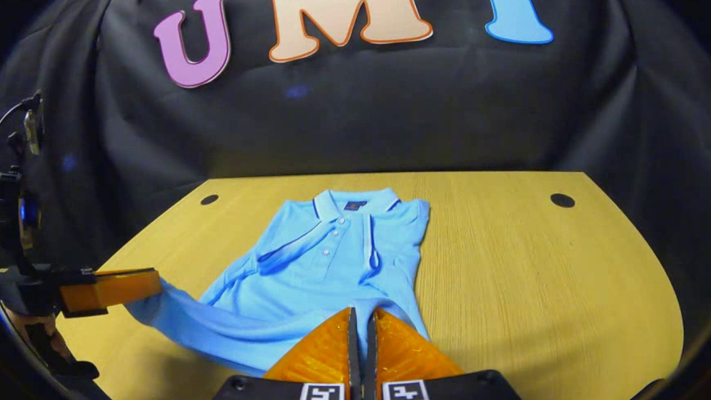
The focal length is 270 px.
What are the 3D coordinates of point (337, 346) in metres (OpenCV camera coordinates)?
(-0.008, 0.073, 0.099)

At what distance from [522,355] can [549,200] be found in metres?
0.367

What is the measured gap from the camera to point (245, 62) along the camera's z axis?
496 mm

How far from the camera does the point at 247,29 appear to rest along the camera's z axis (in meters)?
0.446

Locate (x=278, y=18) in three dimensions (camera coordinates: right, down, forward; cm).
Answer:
(-17.5, -45.8, 43.1)

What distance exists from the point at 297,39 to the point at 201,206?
0.508 meters

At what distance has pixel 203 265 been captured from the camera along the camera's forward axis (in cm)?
38.5

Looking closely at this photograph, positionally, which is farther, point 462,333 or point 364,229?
point 364,229

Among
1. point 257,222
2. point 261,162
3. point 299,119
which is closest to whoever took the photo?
point 257,222

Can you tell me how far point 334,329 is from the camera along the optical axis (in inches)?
4.53

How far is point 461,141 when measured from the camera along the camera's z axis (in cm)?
55.2

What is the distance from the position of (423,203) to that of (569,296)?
31.1cm

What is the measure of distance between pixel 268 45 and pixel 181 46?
0.249 m

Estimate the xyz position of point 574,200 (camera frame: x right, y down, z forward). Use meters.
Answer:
(0.448, 0.002, 0.398)

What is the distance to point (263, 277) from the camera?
34.5cm

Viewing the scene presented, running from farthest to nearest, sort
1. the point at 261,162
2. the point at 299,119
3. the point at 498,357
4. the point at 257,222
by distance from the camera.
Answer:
the point at 261,162 → the point at 299,119 → the point at 257,222 → the point at 498,357

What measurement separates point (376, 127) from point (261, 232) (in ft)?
1.160

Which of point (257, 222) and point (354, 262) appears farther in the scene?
point (257, 222)

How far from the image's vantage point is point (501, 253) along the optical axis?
13.05 inches

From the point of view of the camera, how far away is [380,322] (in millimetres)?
122

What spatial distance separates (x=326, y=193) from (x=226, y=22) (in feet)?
1.769

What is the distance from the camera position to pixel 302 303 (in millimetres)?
300

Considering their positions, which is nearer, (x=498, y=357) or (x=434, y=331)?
(x=498, y=357)
